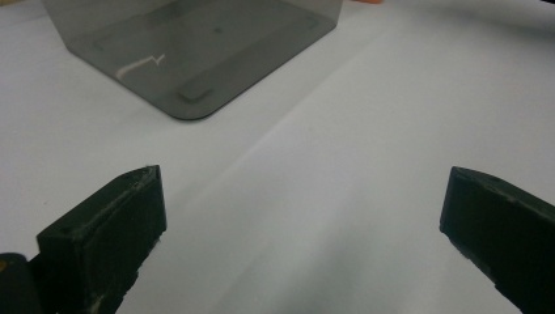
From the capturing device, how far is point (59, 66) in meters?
0.23

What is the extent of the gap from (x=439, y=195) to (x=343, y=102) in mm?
99

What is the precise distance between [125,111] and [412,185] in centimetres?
20.5

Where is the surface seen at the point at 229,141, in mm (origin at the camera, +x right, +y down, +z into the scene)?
(-33, -10, 195)

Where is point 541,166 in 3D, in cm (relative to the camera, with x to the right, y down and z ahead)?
(19.2, 0.7, 20.5)

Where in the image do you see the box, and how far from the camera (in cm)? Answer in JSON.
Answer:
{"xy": [196, 52], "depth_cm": 25.8}

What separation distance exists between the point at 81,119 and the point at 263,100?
13.0 centimetres

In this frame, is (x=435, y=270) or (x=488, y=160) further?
(x=488, y=160)

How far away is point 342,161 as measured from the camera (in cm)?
19.2

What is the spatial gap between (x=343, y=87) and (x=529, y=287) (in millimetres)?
202

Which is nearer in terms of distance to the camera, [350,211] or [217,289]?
[217,289]

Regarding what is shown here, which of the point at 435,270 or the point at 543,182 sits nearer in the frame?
the point at 435,270

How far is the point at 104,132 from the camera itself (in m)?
0.19

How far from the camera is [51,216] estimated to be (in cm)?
15.0

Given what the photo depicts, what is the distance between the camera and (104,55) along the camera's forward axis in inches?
9.00

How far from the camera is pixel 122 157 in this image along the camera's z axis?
0.18 m

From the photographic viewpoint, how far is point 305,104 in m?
0.23

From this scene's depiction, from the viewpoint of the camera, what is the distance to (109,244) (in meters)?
0.06
